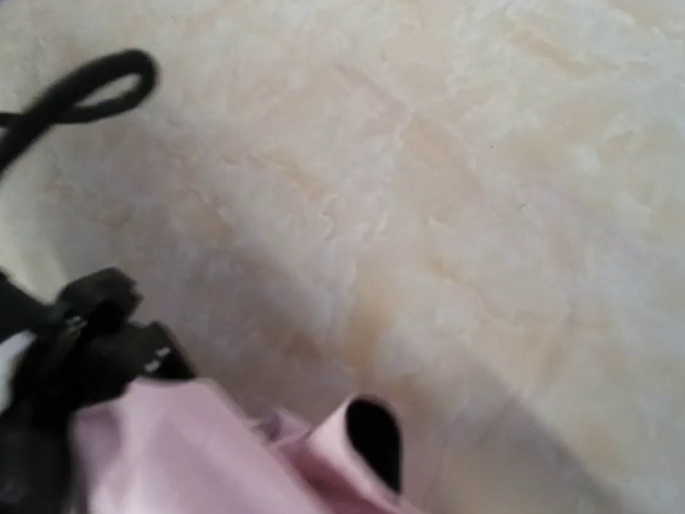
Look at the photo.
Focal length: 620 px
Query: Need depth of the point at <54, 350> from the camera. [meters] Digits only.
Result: 0.199
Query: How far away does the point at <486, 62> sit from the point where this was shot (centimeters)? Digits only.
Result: 31.6
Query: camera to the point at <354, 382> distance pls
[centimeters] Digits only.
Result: 26.5
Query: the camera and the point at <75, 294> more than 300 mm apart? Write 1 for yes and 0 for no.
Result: 0
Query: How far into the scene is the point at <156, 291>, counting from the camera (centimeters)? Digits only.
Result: 32.4
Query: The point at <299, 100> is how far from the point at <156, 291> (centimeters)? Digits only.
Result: 13.3
